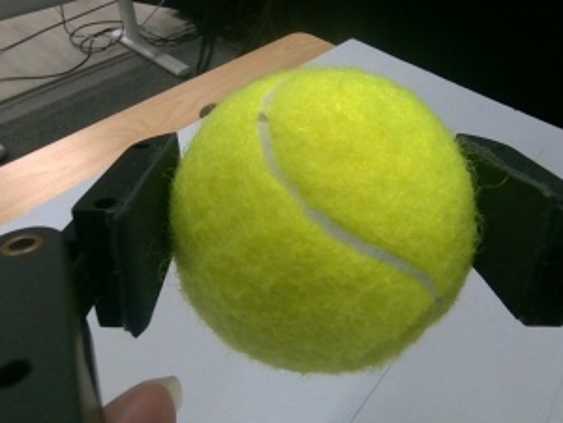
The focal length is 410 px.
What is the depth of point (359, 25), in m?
1.393
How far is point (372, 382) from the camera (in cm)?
26.2
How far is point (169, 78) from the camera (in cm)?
178.7
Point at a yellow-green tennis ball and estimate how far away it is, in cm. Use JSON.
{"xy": [323, 217], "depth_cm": 7.4}
